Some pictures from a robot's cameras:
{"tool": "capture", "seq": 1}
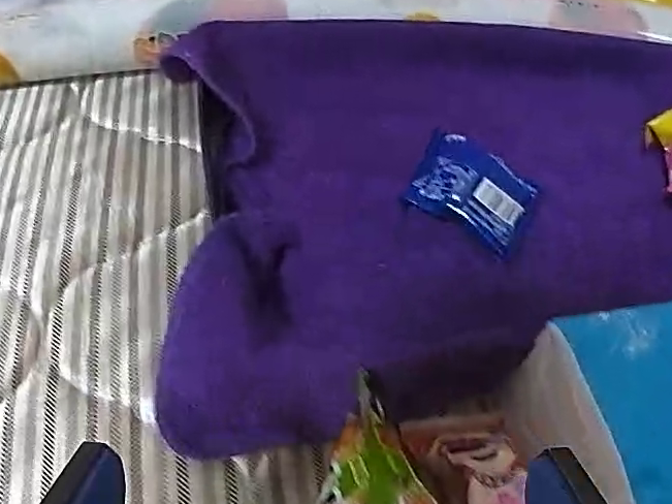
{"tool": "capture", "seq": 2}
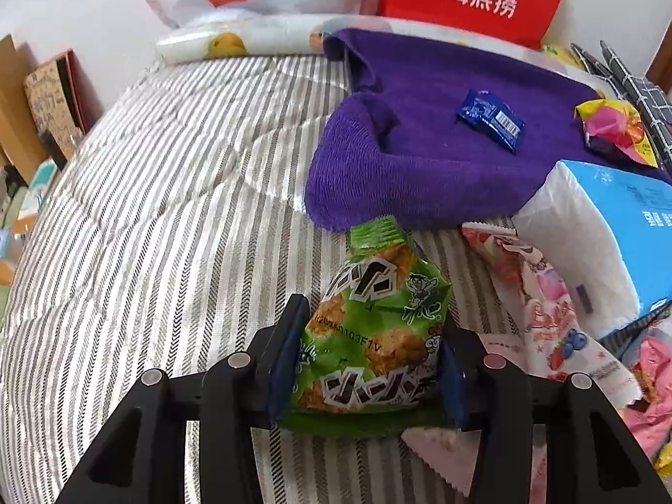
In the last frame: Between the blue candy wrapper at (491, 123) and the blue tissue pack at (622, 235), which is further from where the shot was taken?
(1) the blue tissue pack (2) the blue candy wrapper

(2)

